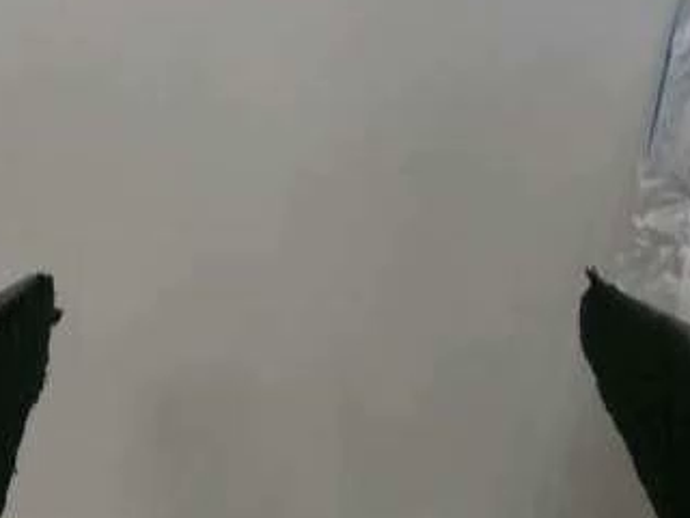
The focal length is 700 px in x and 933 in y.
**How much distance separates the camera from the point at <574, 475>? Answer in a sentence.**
Relative to the camera, the point at <574, 475> sits at a depth of 45cm.

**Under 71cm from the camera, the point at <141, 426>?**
yes

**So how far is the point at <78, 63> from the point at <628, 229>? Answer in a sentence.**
The distance from the point at <78, 63> to the point at <628, 229> is 30cm.

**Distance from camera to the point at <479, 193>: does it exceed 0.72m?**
no

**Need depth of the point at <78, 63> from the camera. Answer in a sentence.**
From the lens, the point at <78, 63> is about 35cm away.

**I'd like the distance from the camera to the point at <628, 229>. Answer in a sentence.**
The point at <628, 229> lies at roughly 39cm from the camera.

